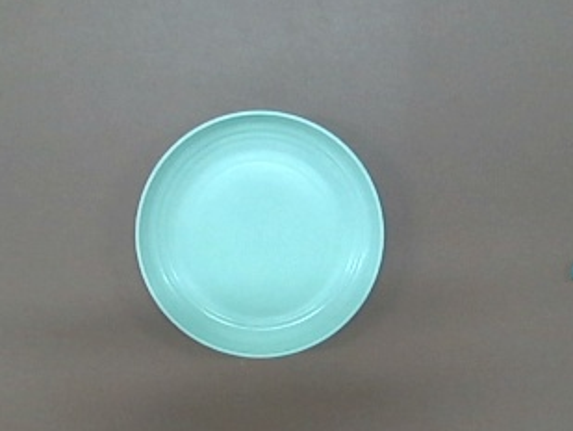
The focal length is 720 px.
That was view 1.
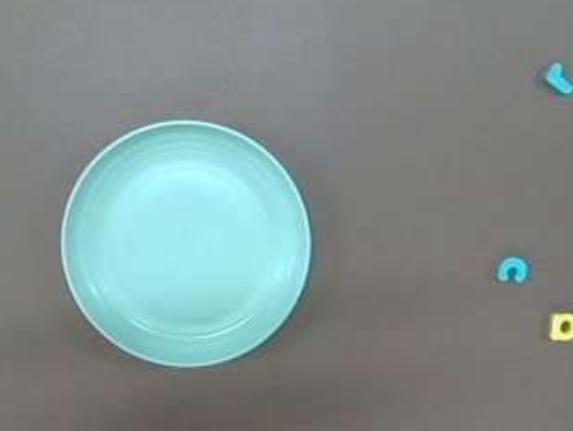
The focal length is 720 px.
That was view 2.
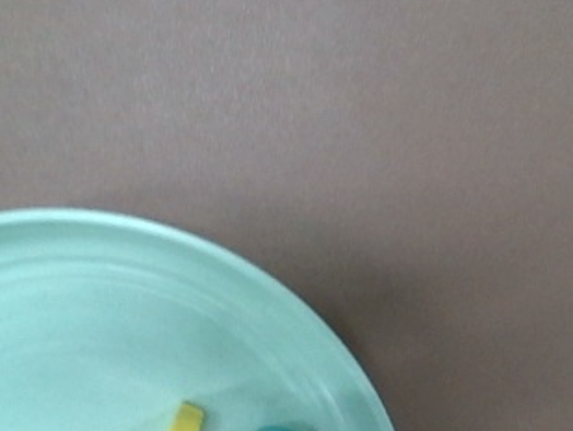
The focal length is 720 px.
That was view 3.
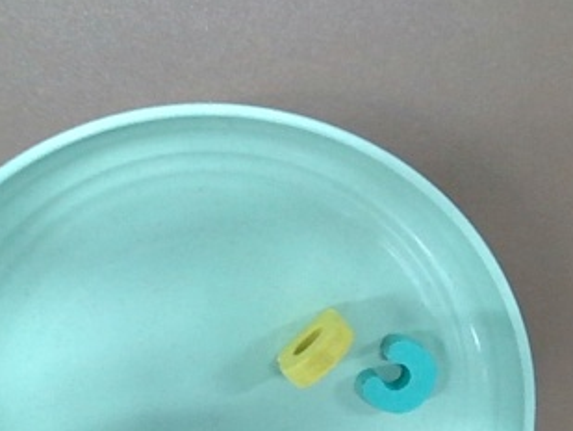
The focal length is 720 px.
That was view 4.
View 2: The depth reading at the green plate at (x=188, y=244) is 58.4 cm.
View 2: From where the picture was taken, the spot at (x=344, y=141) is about 59.8 cm away.
